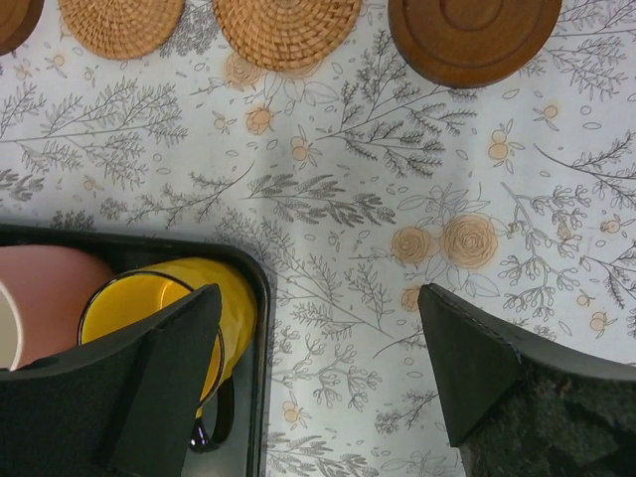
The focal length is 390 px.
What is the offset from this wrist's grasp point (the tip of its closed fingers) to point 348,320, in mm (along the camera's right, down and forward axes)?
(21, 39, 142)

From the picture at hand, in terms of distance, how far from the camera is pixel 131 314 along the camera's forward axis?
0.237 meters

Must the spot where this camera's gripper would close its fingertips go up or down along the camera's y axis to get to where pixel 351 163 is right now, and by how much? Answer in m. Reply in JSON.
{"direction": "up", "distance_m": 0.076}

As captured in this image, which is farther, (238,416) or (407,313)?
(238,416)

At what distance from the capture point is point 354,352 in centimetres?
29.4

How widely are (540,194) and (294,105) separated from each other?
183mm

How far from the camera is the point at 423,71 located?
0.849ft

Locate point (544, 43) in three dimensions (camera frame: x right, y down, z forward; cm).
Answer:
(14.3, -12.9, 24.8)

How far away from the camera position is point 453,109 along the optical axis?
26.7cm

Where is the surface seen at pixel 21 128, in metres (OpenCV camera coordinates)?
(-0.237, -0.090, 0.304)

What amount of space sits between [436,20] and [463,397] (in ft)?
0.804

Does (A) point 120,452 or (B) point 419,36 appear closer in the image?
(A) point 120,452

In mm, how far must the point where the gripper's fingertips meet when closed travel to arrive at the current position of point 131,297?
142

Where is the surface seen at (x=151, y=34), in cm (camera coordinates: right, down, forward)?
(-12.3, -15.1, 27.8)

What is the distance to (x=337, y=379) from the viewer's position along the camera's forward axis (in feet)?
0.975

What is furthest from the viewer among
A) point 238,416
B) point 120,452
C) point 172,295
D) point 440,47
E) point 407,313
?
point 238,416

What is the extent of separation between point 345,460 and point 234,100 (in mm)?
288

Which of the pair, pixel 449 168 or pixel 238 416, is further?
pixel 238 416

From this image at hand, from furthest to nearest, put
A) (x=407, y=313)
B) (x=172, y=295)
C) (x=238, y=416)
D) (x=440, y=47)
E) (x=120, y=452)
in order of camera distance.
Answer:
1. (x=238, y=416)
2. (x=407, y=313)
3. (x=440, y=47)
4. (x=172, y=295)
5. (x=120, y=452)

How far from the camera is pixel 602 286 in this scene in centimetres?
26.9

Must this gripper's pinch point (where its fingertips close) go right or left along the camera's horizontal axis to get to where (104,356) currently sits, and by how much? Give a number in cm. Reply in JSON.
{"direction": "left", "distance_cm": 4.3}

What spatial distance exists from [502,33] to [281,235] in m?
0.201

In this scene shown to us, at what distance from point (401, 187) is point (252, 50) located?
144mm

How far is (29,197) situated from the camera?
1.015ft

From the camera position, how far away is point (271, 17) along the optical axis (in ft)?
0.885

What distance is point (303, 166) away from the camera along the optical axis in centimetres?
28.3

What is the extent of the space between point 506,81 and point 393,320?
184mm
